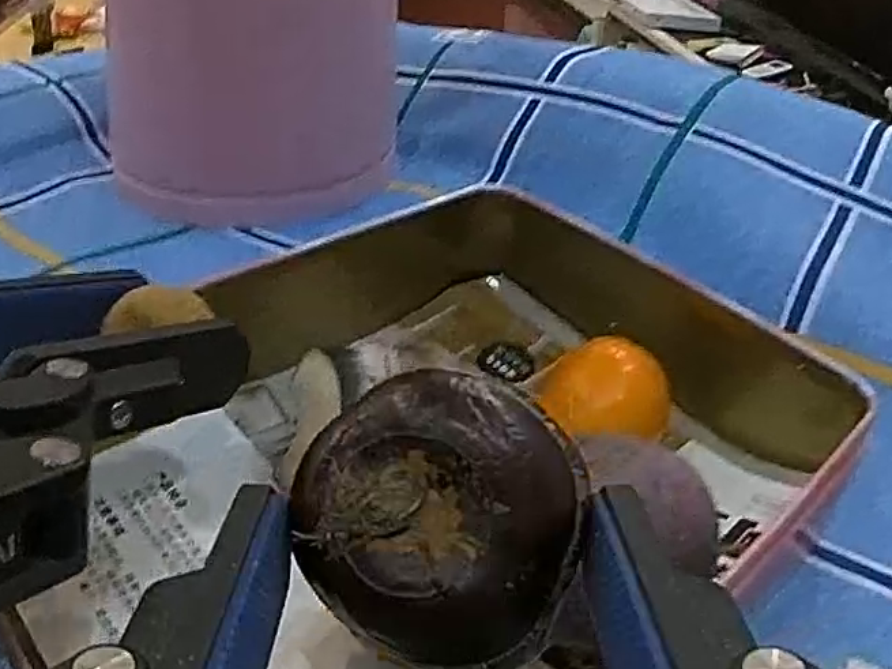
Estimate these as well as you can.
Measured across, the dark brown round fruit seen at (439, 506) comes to 4cm.
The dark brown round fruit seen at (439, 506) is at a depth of 11cm.
